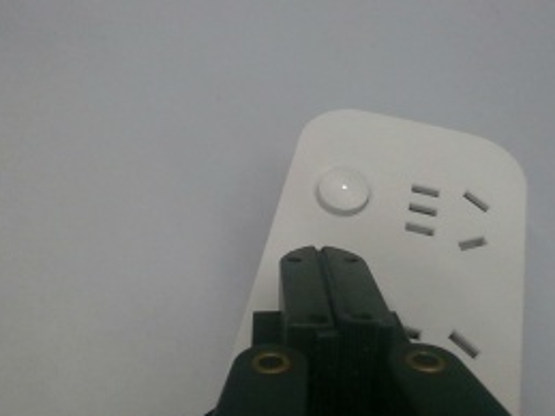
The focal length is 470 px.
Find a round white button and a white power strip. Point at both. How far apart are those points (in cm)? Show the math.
Round white button: at (341, 191), depth ≈ 12.9 cm
White power strip: at (406, 194), depth ≈ 13.1 cm
Offset across the image ≈ 1.8 cm
Depth offset = 13.1 − 12.9 = 0.2 cm
Straight-line distance = √(offset across the image² + depth offset²) = √(1.8² + 0.2²) = 1.8 cm
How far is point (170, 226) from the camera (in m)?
0.162
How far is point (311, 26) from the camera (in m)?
0.208
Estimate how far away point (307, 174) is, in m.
0.134
